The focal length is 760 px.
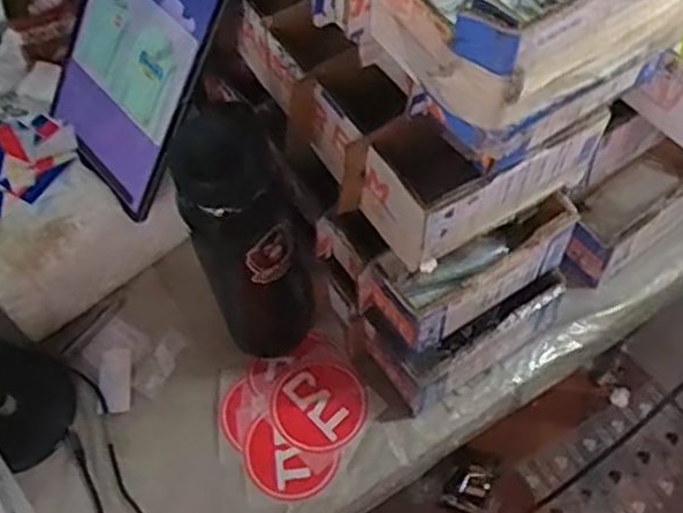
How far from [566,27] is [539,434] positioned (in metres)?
1.198

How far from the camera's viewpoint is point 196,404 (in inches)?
26.54

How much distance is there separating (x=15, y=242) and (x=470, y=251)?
0.381 meters

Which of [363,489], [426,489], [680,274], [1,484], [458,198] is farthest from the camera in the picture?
[426,489]

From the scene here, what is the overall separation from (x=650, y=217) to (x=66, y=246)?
510 mm

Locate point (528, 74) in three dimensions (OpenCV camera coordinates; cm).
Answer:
(8.6, -8.4, 35.4)

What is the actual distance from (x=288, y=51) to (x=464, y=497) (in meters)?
1.062

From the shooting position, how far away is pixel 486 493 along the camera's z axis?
1398 mm

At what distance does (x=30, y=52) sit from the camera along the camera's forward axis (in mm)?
904

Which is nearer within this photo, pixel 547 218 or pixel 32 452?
pixel 547 218

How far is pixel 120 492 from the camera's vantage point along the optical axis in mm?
636

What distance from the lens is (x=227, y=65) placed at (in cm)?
71.0

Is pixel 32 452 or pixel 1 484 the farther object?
pixel 32 452

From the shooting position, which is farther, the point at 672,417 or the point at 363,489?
the point at 672,417

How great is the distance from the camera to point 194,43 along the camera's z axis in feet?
2.004

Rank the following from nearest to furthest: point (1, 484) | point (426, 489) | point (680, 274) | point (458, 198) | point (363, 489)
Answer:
1. point (458, 198)
2. point (1, 484)
3. point (363, 489)
4. point (680, 274)
5. point (426, 489)

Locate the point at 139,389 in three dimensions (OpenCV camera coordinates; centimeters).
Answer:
(-18.7, 12.3, 69.3)

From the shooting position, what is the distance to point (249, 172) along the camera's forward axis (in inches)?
19.77

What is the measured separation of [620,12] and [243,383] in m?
0.448

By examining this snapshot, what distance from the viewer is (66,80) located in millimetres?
702

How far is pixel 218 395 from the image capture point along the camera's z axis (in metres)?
0.677

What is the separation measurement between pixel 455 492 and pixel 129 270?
91.1cm

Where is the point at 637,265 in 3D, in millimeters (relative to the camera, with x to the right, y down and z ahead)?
(289, 9, 745)
